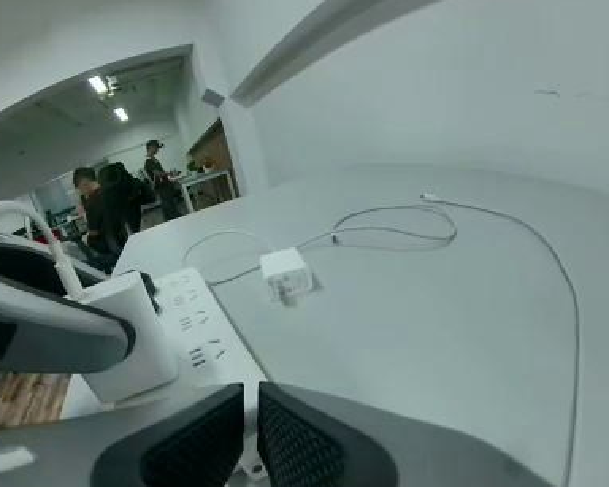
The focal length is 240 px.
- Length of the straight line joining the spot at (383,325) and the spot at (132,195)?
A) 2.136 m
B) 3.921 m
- A)
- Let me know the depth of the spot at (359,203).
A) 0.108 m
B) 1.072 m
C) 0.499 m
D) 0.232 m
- C)
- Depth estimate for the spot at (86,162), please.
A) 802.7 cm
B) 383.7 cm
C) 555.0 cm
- B)
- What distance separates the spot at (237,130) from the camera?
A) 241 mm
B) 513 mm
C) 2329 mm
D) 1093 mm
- C)
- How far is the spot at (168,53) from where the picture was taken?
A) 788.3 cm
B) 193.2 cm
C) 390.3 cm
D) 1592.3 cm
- B)
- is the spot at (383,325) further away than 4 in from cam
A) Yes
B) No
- A)
